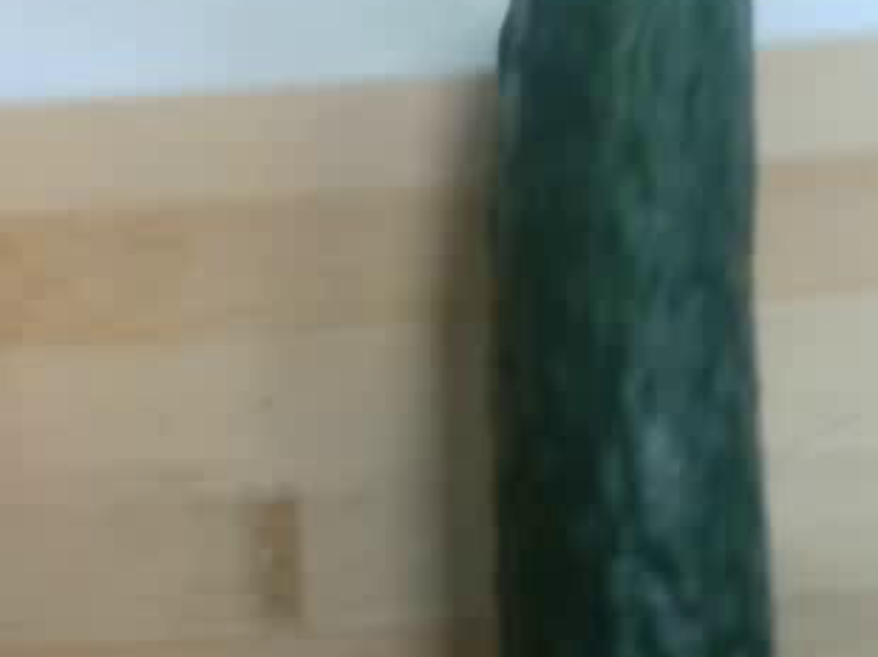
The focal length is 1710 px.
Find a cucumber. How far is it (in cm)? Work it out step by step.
Position in the image: (630, 491)
Opposite edges: (497, 503), (763, 495)
Size in the image = √((763 − 497)² + (503 − 495)²) = 266 px
True size ≈ 3.6 cm
Distance = focal length × true size ÷ size in the image = 1710 × 3.6 ÷ 266 = 23.1 cm
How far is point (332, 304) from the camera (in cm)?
27.2
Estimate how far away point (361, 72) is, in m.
0.289
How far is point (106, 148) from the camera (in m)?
0.282
